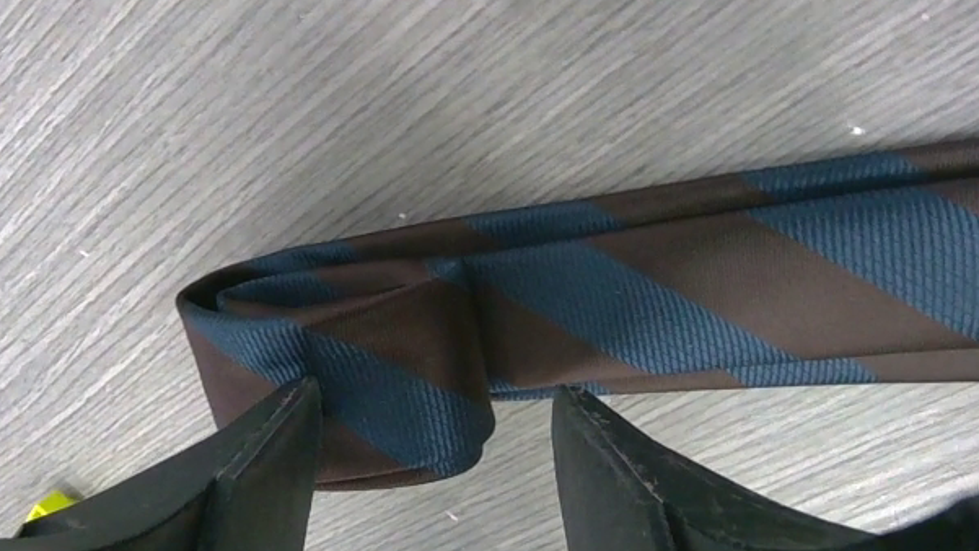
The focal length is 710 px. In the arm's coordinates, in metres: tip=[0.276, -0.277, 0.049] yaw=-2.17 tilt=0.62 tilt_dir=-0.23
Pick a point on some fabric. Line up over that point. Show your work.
Fabric: pixel (917, 263)
Spot straight below the gripper: (429, 396)
Gap right in the image ~ 0.091 m
Gap up in the image ~ 0.031 m
Image right, in the arm's axes = (cos(yaw), sin(yaw)) = (cos(-2.17), sin(-2.17)) = (-0.564, -0.826)
Image up, in the arm's axes = (-sin(yaw), cos(yaw)) = (0.826, -0.564)
Move = gap right * image right + gap up * image up = 0.091 * (-0.564, -0.826) + 0.031 * (0.826, -0.564) = (-0.026, -0.093) m
New position = tip + move = (0.276, -0.277) + (-0.026, -0.093) = (0.250, -0.370) m
Length of the move = sqrt((-0.026)**2 + (-0.093)**2) = 0.097 m
Lined up before moving (within 0.02 m)? 0.097 >= 0.02, so no
